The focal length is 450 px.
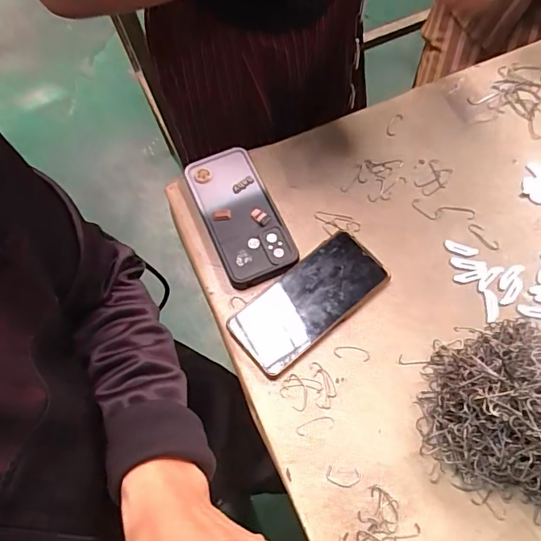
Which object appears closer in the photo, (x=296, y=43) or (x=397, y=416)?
(x=397, y=416)

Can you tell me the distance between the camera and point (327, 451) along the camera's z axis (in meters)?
0.41

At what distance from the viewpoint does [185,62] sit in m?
0.52

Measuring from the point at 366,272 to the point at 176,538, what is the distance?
324mm

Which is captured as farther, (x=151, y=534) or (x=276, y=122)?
(x=276, y=122)

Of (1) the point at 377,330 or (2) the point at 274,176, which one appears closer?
(1) the point at 377,330

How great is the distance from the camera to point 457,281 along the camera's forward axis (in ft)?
1.53

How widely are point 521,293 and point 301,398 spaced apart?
257mm

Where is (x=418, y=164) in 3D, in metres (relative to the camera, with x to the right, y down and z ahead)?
(0.181, -0.127, 0.536)

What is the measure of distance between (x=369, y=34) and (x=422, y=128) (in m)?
0.92

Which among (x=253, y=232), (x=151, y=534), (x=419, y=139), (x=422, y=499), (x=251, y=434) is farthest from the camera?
(x=251, y=434)

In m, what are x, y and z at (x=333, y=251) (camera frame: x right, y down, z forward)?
(0.071, -0.019, 0.481)

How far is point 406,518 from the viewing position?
1.224 feet

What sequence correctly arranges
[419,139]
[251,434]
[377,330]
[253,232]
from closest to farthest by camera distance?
1. [377,330]
2. [253,232]
3. [419,139]
4. [251,434]

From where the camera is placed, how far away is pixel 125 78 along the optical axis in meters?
1.71

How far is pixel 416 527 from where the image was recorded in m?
0.37

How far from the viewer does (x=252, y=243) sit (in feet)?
1.62

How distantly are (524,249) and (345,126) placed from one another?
261mm

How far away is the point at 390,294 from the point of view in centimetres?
47.0

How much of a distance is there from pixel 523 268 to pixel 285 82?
1.128 ft

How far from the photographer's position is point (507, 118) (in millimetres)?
563

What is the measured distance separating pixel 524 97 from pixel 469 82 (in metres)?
0.07

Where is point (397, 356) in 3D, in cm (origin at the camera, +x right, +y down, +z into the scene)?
(13.0, 8.8, 43.8)
